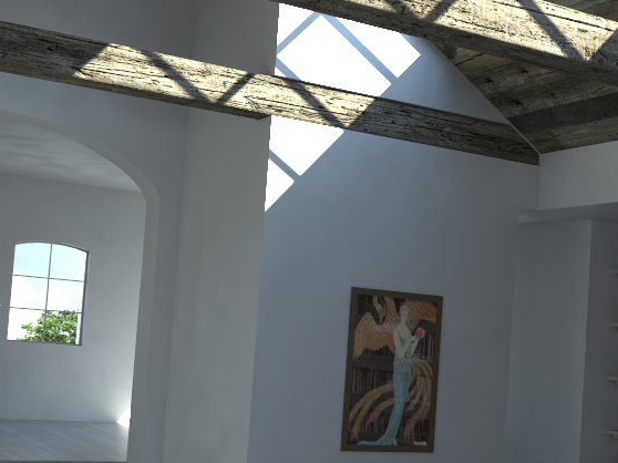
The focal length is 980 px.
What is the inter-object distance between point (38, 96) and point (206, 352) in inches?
82.3

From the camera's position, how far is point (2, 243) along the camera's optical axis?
37.7ft

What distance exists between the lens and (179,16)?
722cm

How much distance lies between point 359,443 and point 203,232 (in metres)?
1.78

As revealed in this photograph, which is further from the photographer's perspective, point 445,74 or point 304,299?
point 445,74

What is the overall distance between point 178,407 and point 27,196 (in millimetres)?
5759

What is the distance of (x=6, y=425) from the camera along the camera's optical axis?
10.7 m

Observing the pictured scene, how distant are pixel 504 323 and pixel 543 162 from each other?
120 centimetres

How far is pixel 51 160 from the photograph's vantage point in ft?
34.2

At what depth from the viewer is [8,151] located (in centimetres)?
1003

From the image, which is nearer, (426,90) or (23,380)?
(426,90)

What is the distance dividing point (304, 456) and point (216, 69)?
2443 millimetres

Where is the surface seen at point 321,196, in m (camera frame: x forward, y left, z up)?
(6.27, -0.08, 0.22)

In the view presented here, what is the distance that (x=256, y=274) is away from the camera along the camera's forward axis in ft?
19.8

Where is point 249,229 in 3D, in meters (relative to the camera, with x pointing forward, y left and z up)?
(6.18, 0.37, 0.01)

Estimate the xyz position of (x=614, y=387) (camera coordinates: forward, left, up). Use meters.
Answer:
(7.53, -2.26, -1.17)

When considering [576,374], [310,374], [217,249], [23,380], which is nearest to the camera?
[310,374]

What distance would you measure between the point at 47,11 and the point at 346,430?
3.47 m

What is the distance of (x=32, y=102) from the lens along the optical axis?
6.59 metres

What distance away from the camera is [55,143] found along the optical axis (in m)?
9.44

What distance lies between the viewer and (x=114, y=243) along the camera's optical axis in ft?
40.2

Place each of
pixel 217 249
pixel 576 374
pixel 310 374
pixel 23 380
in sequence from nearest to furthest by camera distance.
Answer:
1. pixel 310 374
2. pixel 217 249
3. pixel 576 374
4. pixel 23 380
